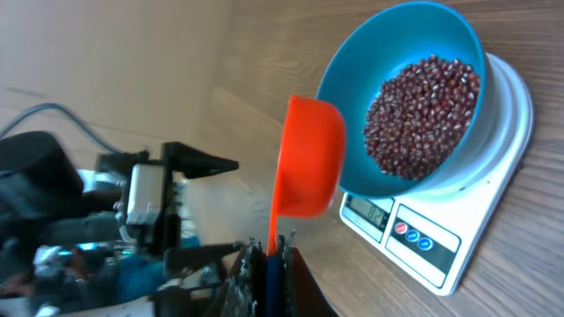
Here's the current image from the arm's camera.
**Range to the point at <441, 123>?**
Roughly 24.7 centimeters.

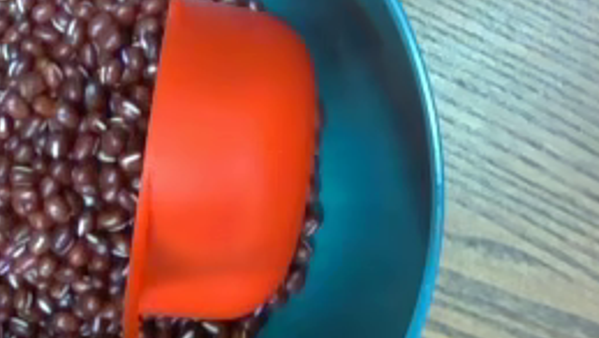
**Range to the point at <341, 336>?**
Roughly 17.3 centimeters.

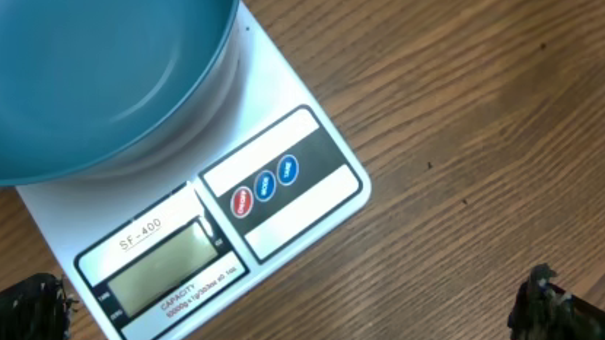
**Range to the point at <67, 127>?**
Roughly 22.3 centimeters.

